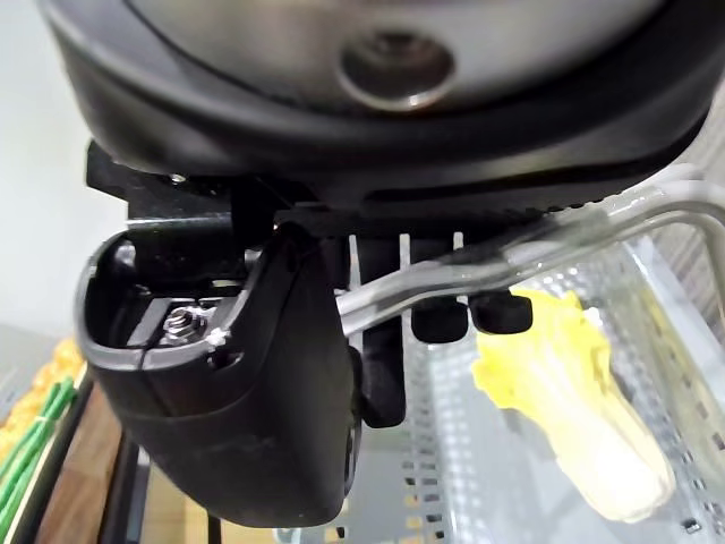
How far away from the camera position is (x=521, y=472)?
0.284 meters

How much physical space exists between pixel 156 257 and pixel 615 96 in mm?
72

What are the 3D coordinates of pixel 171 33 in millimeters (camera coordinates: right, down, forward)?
(-23, -28, 39)

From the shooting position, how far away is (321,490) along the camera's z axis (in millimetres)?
70

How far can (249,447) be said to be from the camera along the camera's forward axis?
55mm

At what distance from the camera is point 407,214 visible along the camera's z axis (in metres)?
0.066

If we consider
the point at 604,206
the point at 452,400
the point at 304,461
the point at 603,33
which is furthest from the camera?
the point at 452,400

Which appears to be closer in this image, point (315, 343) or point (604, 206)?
point (315, 343)

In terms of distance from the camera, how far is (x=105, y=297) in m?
0.056

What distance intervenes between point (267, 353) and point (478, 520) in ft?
1.127

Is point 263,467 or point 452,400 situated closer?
point 263,467

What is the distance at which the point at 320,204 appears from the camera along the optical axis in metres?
0.069

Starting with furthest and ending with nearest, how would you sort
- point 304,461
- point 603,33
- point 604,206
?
point 604,206
point 304,461
point 603,33

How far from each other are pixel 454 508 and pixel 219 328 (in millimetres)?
350

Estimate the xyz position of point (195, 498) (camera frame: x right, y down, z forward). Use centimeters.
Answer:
(-3.1, 4.0, 6.2)

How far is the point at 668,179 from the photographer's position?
9.4 centimetres

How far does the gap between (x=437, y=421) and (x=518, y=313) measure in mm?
271

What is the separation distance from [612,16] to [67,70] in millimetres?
68

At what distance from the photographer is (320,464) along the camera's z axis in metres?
0.068

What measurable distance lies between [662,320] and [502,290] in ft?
0.528

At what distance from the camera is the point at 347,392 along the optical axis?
84 millimetres

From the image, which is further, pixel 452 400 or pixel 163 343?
pixel 452 400

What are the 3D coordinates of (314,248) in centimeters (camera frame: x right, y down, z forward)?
(-1.1, -0.6, 7.0)
